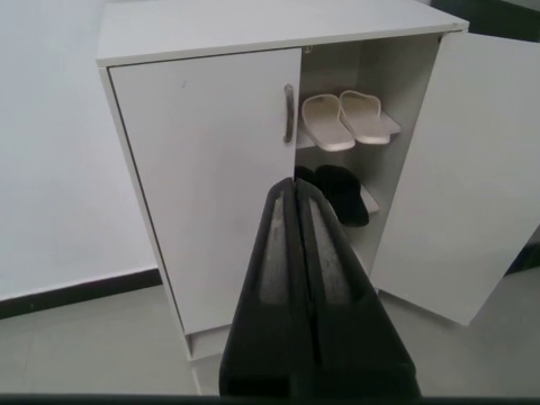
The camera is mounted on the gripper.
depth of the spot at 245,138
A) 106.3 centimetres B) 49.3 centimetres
B) 49.3 centimetres

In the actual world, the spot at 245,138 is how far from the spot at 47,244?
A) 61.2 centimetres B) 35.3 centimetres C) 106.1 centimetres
A) 61.2 centimetres

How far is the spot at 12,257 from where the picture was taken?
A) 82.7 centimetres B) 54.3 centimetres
A) 82.7 centimetres

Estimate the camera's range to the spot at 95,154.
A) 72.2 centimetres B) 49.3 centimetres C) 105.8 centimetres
A) 72.2 centimetres

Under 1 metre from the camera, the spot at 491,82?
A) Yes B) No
A) Yes

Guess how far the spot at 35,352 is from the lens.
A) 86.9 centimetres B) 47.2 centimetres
A) 86.9 centimetres

